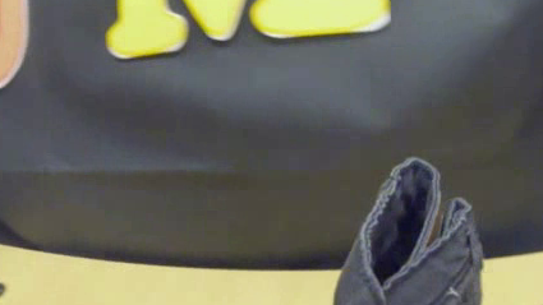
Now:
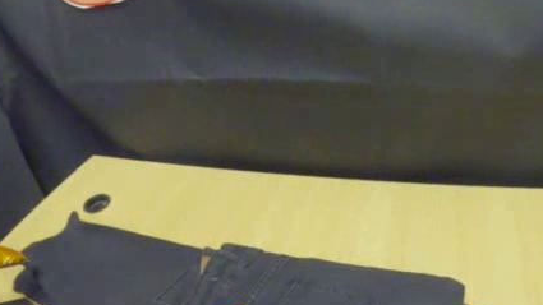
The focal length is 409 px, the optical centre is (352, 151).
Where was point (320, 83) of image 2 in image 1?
[183, 170]
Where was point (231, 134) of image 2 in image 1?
[111, 225]
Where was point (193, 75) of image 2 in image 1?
[66, 165]
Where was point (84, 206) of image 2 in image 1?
out of view
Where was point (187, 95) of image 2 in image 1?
[64, 185]
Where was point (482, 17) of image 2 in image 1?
[342, 83]
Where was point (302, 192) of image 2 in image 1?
[184, 284]
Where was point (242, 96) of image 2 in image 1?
[113, 186]
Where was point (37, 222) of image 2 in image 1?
out of view
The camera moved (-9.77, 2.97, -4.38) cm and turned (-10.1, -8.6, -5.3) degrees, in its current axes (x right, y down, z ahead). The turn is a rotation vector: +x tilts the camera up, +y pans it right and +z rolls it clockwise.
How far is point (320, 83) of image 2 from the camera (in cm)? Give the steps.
Same point in image 1: (183, 170)
Lens distortion: too large to triangulate
Depth ≈ 58.8 cm
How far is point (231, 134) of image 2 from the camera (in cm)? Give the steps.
Same point in image 1: (111, 225)
Lens distortion: too large to triangulate
Depth ≈ 68.0 cm
